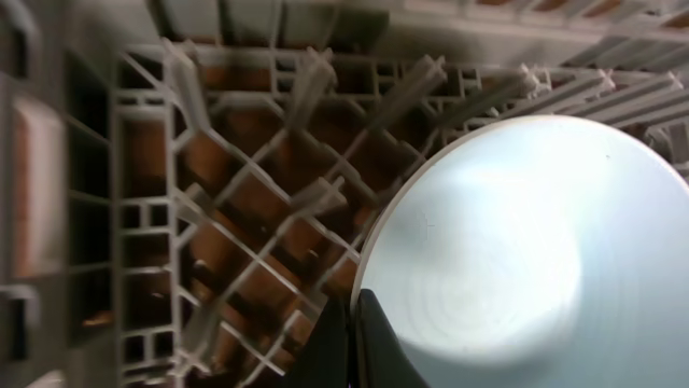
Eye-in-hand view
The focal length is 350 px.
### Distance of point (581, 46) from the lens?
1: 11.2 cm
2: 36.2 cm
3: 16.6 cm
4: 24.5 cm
4

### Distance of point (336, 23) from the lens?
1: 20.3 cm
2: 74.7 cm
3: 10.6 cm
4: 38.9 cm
1

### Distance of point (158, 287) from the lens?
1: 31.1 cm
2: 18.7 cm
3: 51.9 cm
2

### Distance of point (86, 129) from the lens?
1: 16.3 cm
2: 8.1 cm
1

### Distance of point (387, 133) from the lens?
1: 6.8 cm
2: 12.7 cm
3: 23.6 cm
3

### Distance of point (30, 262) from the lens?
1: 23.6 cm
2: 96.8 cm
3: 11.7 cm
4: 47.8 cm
3

